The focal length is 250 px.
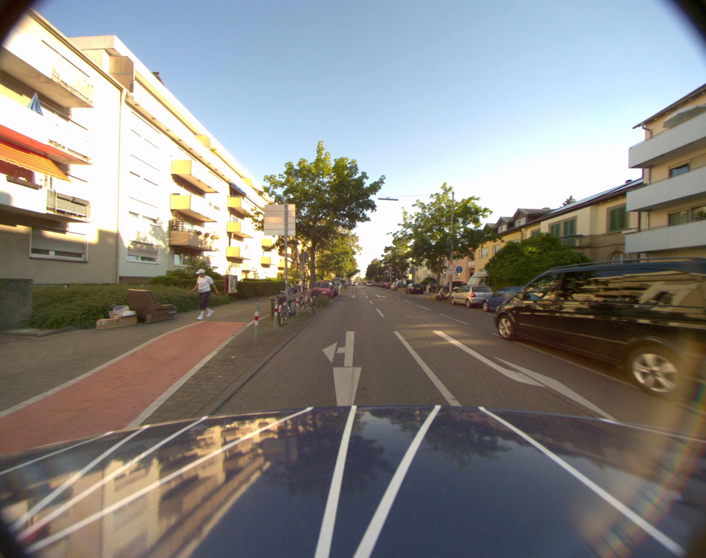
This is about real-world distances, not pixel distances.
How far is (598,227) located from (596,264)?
17.6ft

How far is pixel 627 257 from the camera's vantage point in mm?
17099

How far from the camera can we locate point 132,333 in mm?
6637

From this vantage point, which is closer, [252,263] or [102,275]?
[102,275]

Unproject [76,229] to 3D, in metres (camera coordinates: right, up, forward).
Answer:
(-14.07, 2.63, 12.54)

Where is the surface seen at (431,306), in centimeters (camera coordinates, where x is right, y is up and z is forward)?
(524, -169, 1685)

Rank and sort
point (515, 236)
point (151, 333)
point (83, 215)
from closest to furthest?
point (151, 333) → point (83, 215) → point (515, 236)

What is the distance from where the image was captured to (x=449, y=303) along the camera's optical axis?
1968 cm

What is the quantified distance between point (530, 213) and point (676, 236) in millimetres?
15378

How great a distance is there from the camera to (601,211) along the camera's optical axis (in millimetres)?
19073

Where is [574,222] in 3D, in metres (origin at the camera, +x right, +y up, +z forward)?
(18.43, 4.92, 20.72)

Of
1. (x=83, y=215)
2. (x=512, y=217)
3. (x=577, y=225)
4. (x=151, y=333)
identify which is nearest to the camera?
(x=151, y=333)

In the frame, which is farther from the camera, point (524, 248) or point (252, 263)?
point (252, 263)

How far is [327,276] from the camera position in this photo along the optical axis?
56662 millimetres

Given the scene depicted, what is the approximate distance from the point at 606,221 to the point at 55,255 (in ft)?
112

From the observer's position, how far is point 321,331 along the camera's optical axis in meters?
8.01

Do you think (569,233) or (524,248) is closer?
(524,248)

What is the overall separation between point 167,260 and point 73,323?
14.6m

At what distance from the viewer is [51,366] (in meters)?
4.26

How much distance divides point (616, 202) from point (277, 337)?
25.0 m

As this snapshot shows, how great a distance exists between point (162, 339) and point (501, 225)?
123ft

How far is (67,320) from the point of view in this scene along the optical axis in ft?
20.2

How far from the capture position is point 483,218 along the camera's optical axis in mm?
20909
